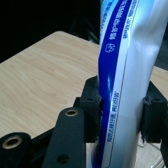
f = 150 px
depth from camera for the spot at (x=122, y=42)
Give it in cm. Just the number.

7.5

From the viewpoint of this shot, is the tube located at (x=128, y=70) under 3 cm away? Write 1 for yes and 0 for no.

0

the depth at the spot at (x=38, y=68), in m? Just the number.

0.478

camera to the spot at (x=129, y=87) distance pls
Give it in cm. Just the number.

7.6

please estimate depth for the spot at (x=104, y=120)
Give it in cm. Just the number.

8.1

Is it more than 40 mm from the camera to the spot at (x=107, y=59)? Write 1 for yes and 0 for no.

1

